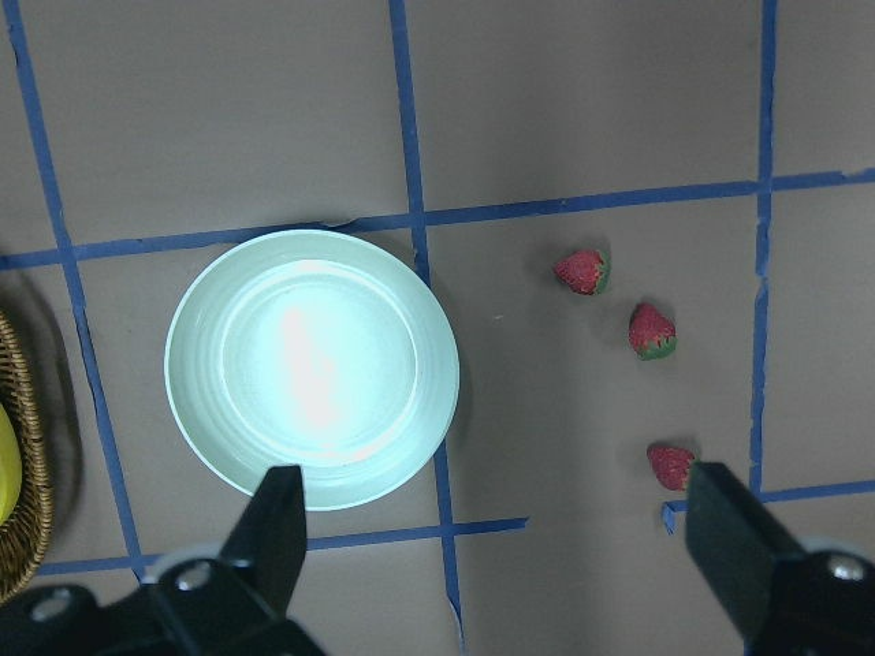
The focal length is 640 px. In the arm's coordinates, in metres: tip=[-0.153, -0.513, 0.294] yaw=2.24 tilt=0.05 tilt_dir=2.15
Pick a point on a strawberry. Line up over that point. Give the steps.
Strawberry: at (584, 269)
Spot straight below the gripper: (452, 292)
Offset right in the image ≈ 0.087 m
Offset up in the image ≈ 0.018 m
Image right, in the arm's axes = (cos(yaw), sin(yaw)) = (cos(2.24), sin(2.24)) = (-0.620, 0.784)
Image up, in the arm's axes = (-sin(yaw), cos(yaw)) = (-0.784, -0.620)
Move = offset right × image right + offset up × image up = 0.087 × (-0.620, 0.784) + 0.018 × (-0.784, -0.620) = (-0.068, 0.057) m
New position = tip + move = (-0.153, -0.513) + (-0.068, 0.057) = (-0.221, -0.456) m
Length of the move = √((-0.068)² + 0.057²) = 0.089 m
Lined up before the move (within 0.02 m)? 0.089 ≥ 0.02, so no
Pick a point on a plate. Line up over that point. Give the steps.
Plate: at (311, 356)
Spot straight below the gripper: (452, 292)
Offset right in the image ≈ -0.101 m
Offset up in the image ≈ -0.042 m
Image right, in the arm's axes = (cos(yaw), sin(yaw)) = (cos(2.24), sin(2.24)) = (-0.620, 0.784)
Image up, in the arm's axes = (-sin(yaw), cos(yaw)) = (-0.784, -0.620)
Move = offset right × image right + offset up × image up = -0.101 × (-0.620, 0.784) + (-0.042) × (-0.784, -0.620) = (0.096, -0.053) m
New position = tip + move = (-0.153, -0.513) + (0.096, -0.053) = (-0.057, -0.566) m
Length of the move = √(0.096² + (-0.053)²) = 0.110 m
Lined up before the move (within 0.02 m)? 0.110 ≥ 0.02, so no
